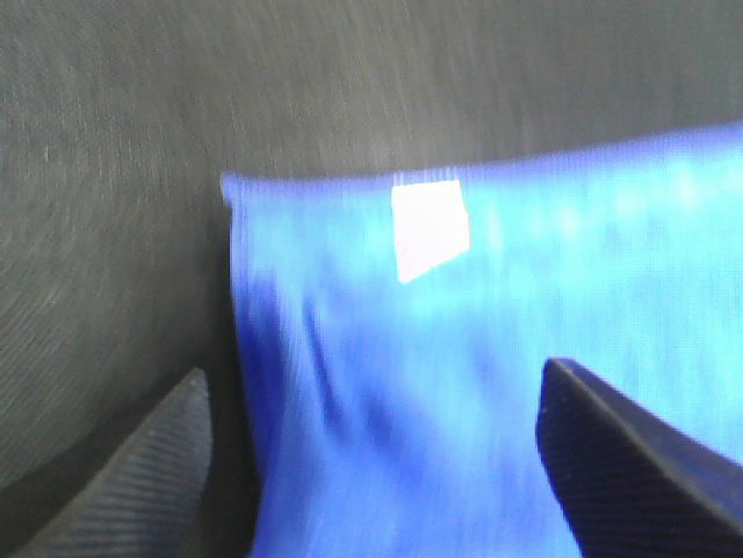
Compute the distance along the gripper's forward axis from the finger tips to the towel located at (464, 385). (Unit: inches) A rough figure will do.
2 in
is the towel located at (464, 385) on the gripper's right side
yes
